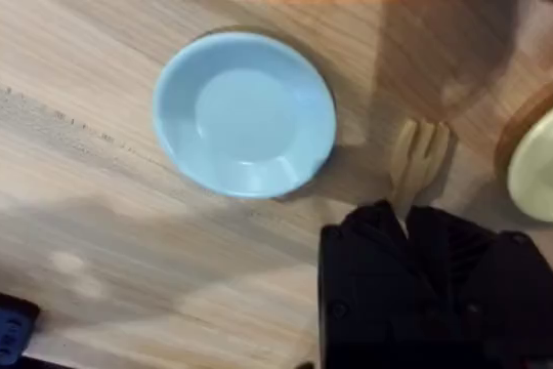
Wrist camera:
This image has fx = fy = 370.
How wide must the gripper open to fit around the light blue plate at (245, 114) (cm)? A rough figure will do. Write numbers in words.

Eight centimetres.

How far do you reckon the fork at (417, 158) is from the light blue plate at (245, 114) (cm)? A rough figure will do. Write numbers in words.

Nine centimetres.

